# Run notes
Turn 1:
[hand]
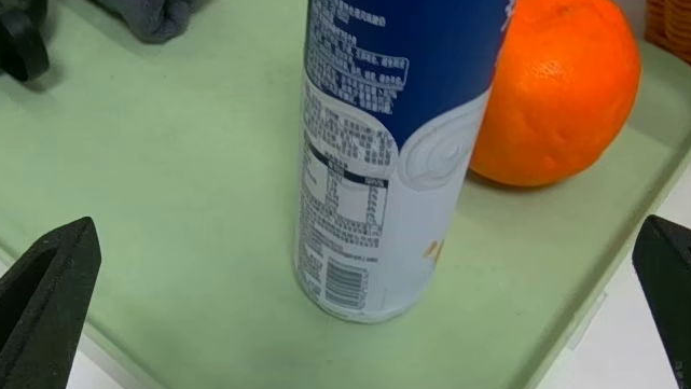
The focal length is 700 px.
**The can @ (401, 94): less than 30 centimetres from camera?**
yes

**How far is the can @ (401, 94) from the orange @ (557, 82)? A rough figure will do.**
approximately 10 centimetres

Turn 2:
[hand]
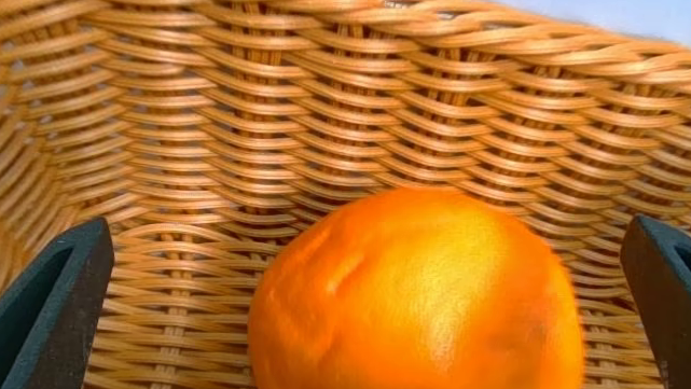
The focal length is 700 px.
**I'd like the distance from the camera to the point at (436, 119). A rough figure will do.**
approximately 19 centimetres

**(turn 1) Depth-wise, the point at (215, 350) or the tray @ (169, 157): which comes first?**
the point at (215, 350)

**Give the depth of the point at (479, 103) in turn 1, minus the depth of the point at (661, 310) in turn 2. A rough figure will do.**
6 centimetres

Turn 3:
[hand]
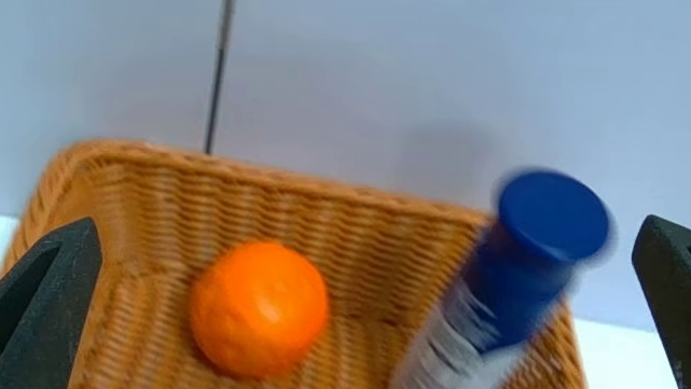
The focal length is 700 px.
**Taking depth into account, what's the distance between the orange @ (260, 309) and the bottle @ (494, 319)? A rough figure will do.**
approximately 12 centimetres

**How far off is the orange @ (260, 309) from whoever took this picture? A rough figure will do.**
approximately 35 centimetres

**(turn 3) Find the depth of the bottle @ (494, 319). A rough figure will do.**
approximately 31 centimetres

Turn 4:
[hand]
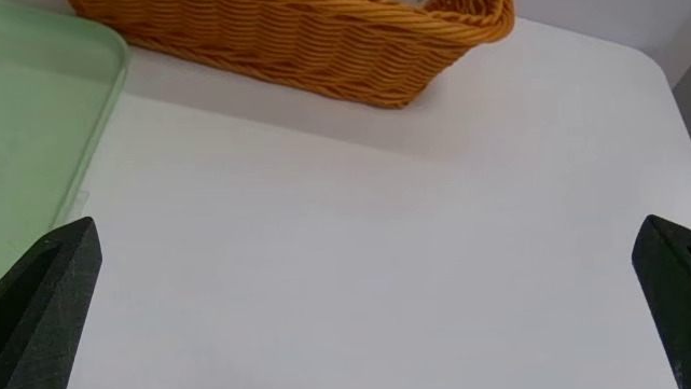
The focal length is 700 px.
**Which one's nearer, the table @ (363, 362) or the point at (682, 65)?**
the table @ (363, 362)

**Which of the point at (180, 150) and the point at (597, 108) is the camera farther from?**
the point at (597, 108)

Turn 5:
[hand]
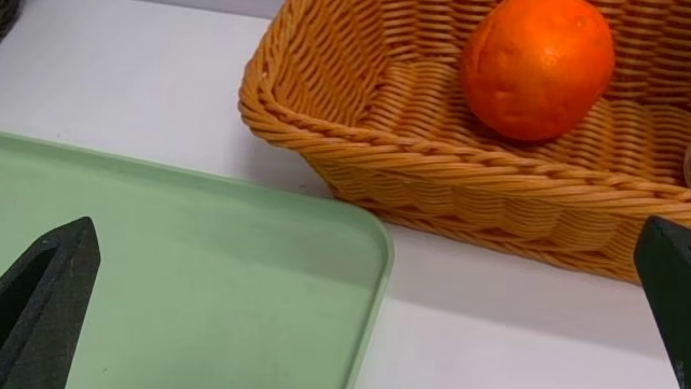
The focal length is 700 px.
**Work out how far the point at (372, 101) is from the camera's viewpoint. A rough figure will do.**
approximately 42 centimetres

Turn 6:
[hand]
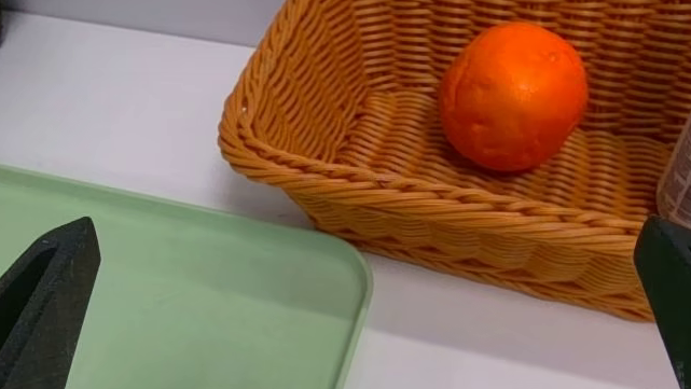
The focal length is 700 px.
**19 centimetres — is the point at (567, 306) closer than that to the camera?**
no

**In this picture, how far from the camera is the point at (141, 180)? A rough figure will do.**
approximately 42 centimetres

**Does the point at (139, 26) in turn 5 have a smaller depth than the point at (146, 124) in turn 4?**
no

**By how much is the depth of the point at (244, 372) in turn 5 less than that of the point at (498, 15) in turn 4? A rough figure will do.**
10 centimetres

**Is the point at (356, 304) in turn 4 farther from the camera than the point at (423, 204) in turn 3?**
no

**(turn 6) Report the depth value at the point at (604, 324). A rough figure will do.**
approximately 35 centimetres

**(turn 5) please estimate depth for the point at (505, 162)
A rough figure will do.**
approximately 28 centimetres

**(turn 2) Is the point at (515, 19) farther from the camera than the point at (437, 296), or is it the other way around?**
the point at (515, 19)

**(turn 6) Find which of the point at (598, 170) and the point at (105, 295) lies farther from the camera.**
the point at (598, 170)

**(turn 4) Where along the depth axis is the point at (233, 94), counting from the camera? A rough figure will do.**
approximately 44 centimetres

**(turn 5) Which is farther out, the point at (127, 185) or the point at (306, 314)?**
the point at (127, 185)

